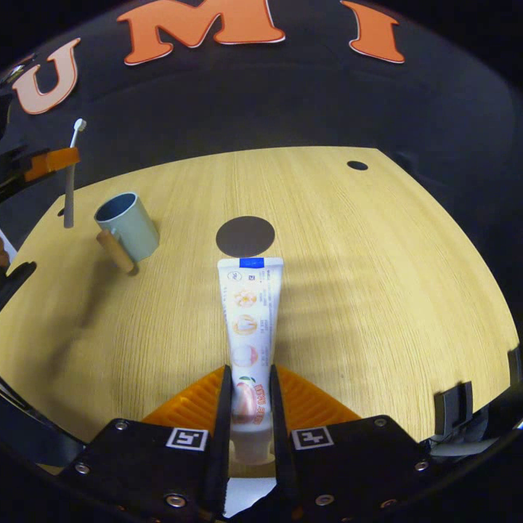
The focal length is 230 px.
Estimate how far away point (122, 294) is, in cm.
31.4
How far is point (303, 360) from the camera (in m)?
0.226
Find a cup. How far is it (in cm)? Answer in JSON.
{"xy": [127, 225], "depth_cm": 30.3}
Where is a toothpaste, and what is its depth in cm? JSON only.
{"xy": [248, 319], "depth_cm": 12.1}
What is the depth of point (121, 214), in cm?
28.7
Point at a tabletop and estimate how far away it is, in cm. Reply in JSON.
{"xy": [398, 290], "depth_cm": 26.2}
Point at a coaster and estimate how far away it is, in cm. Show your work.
Position in the image: (245, 236)
Edge pixels: (216, 236), (274, 236)
Size in pixels = 274 - 216 = 58 px
Actual size ≈ 9.3 cm
Depth = focal length * actual size / size in pixels = 230 * 9.3 / 58 = 36.9 cm
